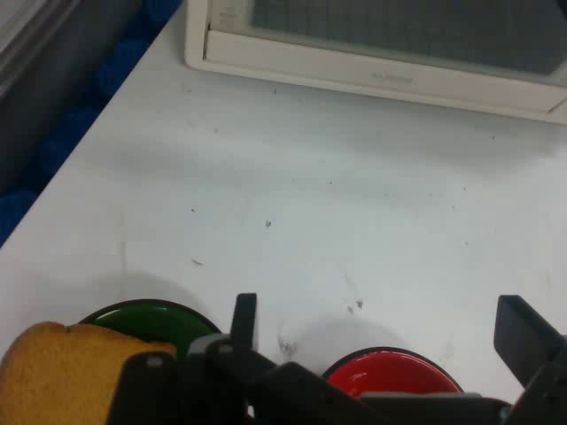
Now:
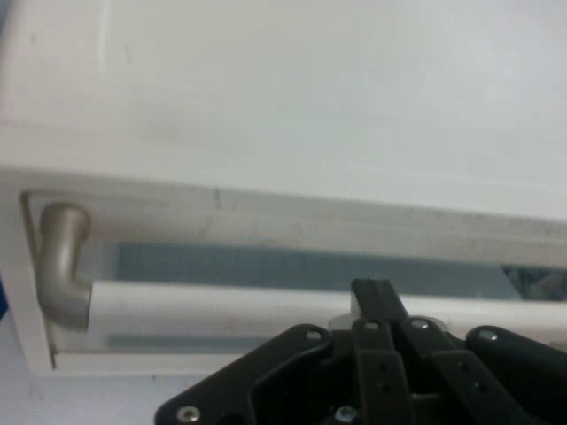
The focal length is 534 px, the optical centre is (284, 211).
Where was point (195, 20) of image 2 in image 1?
out of view
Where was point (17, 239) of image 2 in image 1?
out of view
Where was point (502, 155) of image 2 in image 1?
out of view
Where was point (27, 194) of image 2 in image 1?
out of view
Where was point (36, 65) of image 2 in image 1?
out of view
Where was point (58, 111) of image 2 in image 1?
out of view
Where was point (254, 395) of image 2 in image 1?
on the gripper
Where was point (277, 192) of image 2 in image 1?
out of view
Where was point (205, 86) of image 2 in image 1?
out of view
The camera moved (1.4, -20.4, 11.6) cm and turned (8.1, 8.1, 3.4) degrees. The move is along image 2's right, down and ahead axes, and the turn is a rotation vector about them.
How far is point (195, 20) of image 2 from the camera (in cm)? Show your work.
Same point in image 1: out of view, so can't triangulate
Estimated depth ~ 29.1 cm
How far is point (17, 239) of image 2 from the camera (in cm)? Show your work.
Same point in image 1: out of view, so can't triangulate
Estimated depth ~ 25.2 cm
